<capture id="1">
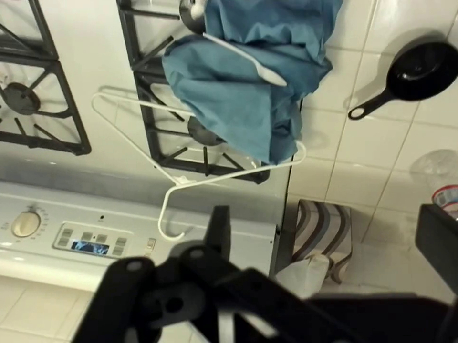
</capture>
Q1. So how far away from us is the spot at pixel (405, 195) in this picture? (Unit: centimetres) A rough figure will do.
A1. Somewhere near 69 centimetres.

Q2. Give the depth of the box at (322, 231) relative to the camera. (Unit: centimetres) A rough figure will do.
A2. 69 centimetres.

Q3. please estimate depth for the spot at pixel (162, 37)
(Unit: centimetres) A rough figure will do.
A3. Maybe 59 centimetres.

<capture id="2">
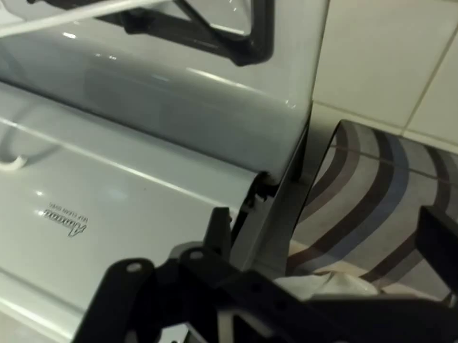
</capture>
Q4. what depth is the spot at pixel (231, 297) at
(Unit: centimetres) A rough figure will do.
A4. Depth: 9 centimetres.

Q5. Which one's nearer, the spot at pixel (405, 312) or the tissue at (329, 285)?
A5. Pretty sure it's the spot at pixel (405, 312).

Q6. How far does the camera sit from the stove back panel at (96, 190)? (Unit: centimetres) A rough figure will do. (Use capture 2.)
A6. That's 28 centimetres.

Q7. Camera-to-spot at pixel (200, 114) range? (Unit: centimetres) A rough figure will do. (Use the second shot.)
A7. It's about 42 centimetres away.

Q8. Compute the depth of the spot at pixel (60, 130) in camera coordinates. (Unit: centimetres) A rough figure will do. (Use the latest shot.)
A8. About 30 centimetres.

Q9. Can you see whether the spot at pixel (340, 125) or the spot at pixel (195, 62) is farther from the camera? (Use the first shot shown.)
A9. The spot at pixel (340, 125), I'd say.

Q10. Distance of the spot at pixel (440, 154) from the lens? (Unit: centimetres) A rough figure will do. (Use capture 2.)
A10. Around 28 centimetres.

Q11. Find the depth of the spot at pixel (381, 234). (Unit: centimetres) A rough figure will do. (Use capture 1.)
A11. That's 78 centimetres.

